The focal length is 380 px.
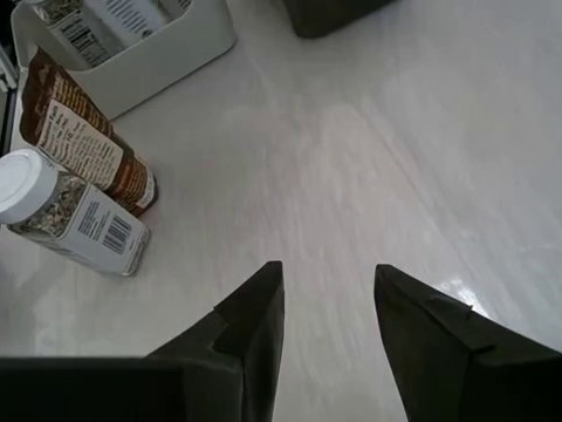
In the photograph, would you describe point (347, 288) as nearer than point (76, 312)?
Yes

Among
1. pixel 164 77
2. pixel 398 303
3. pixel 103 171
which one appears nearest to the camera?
pixel 398 303

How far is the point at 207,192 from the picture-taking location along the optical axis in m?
0.315

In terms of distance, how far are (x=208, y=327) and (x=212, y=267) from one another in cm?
21.6

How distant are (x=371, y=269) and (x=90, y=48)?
36.3 cm

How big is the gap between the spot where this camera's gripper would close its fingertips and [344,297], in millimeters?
140

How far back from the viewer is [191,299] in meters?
0.272

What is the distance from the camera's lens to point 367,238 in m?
0.256

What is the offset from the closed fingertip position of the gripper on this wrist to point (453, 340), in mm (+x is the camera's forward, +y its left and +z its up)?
(-47, -14, -3)

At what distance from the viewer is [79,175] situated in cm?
26.2

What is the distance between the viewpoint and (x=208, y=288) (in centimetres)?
27.2

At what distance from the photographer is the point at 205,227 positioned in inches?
11.77

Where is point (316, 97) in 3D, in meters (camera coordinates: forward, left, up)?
(0.332, -0.031, 0.099)

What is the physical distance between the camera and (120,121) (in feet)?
1.288

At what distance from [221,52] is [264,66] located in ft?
0.178

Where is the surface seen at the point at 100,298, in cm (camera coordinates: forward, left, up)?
(29.5, 13.9, -6.7)

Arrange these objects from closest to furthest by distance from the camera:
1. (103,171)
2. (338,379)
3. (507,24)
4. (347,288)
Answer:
(338,379) → (347,288) → (103,171) → (507,24)

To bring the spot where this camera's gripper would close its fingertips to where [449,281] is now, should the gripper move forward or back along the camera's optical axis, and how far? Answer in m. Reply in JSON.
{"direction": "forward", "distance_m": 0.118}

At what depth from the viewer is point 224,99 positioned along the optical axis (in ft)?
1.202

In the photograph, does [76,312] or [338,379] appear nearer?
[338,379]

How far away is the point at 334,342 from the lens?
0.229 m

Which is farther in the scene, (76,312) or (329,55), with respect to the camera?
(329,55)

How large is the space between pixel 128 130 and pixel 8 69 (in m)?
0.239

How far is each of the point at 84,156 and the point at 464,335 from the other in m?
0.269

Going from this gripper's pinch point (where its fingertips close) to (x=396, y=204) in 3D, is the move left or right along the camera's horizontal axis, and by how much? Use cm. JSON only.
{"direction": "right", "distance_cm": 6.6}

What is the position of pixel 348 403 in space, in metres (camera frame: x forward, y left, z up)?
(0.211, -0.038, -0.109)

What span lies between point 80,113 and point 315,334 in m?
0.217
